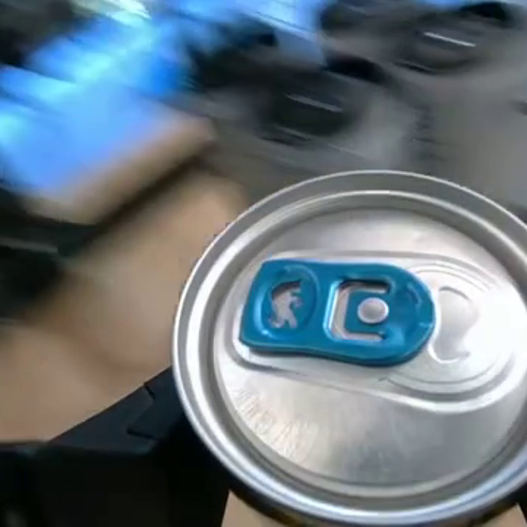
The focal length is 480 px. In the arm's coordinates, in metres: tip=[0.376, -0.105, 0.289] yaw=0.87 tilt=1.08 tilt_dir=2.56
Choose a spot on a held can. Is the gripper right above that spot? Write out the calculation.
Held can: at (376, 344)
Where the gripper would land: (374, 344)
Gap right in the image ≈ 0.004 m
Gap up in the image ≈ -0.019 m
Image right, in the arm's axes = (cos(yaw), sin(yaw)) = (cos(0.87), sin(0.87)) = (0.645, 0.764)
Image up, in the arm's axes = (-sin(yaw), cos(yaw)) = (-0.764, 0.645)
Move = gap right * image right + gap up * image up = 0.004 * (0.645, 0.764) + (-0.019) * (-0.764, 0.645) = (0.017, -0.009) m
Target = tip + move = (0.376, -0.105) + (0.017, -0.009) = (0.393, -0.114) m
Length of the move = sqrt(0.017^2 + (-0.009)^2) = 0.019 m
Lined up (within 0.02 m)? 0.019 < 0.02, so yes
